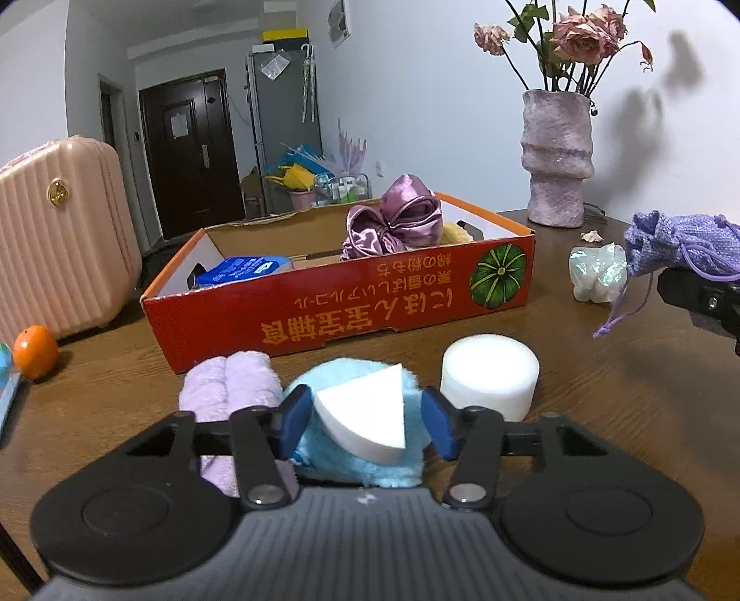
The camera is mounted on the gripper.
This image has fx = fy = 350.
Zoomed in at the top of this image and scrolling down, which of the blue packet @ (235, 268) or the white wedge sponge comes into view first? The blue packet.
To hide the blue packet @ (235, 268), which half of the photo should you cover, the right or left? Left.
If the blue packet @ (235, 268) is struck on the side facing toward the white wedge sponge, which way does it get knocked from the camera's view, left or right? Left.
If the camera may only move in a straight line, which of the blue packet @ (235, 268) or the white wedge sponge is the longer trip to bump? The blue packet.
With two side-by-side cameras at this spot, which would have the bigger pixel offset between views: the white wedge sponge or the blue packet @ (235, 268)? The white wedge sponge.
